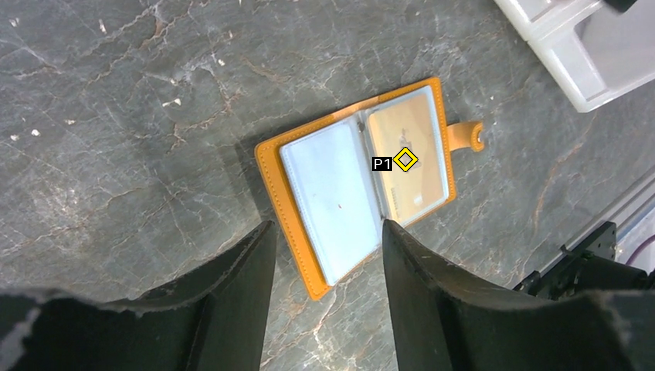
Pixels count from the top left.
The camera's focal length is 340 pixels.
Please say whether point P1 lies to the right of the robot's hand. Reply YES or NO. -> YES
